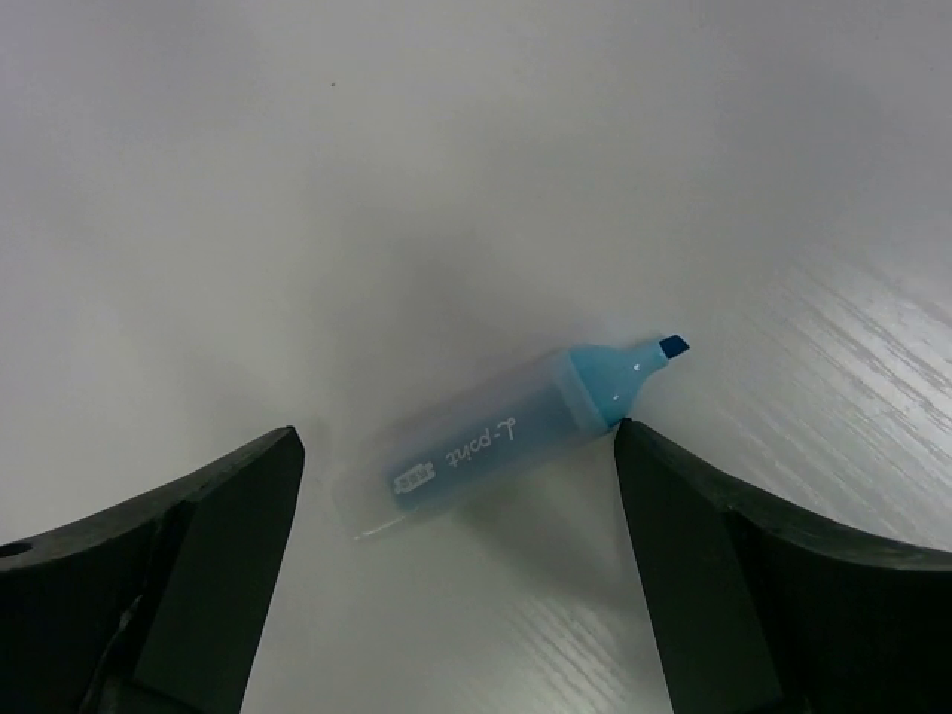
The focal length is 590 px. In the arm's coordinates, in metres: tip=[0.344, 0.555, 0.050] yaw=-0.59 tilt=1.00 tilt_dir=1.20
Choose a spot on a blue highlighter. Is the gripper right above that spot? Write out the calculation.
Blue highlighter: at (560, 402)
Where the gripper would land: (470, 436)
Gap right in the picture ~ 0.025 m
Gap up in the picture ~ 0.009 m
Picture right, in the arm's axes = (cos(yaw), sin(yaw)) = (cos(-0.59), sin(-0.59)) = (0.831, -0.556)
Picture up, in the arm's axes = (-sin(yaw), cos(yaw)) = (0.556, 0.831)
Move = gap right * picture right + gap up * picture up = 0.025 * (0.831, -0.556) + 0.009 * (0.556, 0.831) = (0.026, -0.006) m
Goal = tip + move = (0.344, 0.555) + (0.026, -0.006) = (0.370, 0.549) m
Length of the move = sqrt(0.026**2 + (-0.006)**2) = 0.027 m
Lined up (within 0.02 m)? 0.027 >= 0.02, so no
